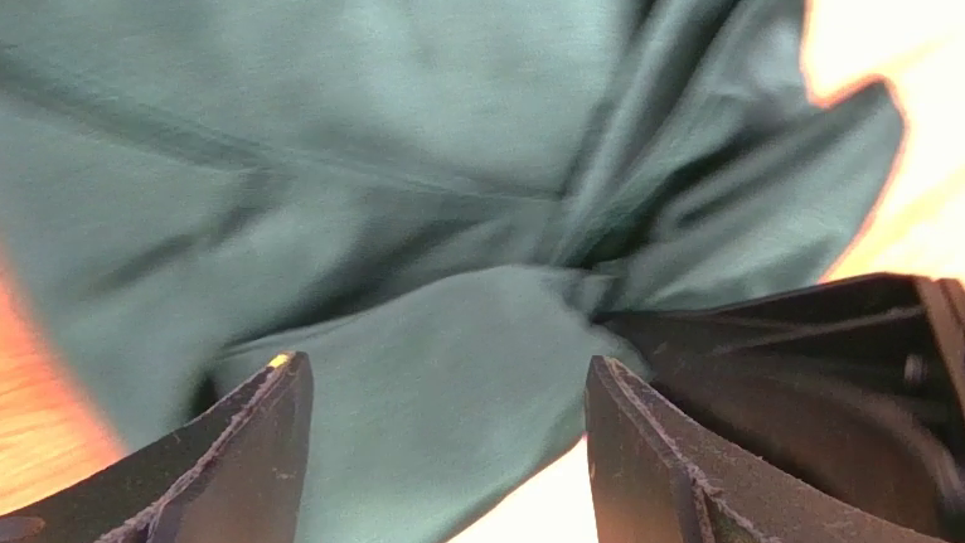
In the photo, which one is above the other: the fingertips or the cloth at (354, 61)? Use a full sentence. The cloth at (354, 61) appears above the fingertips in the photo.
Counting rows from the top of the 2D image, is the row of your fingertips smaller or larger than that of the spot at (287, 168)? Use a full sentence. The row number is larger for the fingertips.
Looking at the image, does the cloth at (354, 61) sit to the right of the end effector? nope
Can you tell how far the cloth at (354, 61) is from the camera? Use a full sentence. The estimated depth of the cloth at (354, 61) from the camera is 18.5 cm.
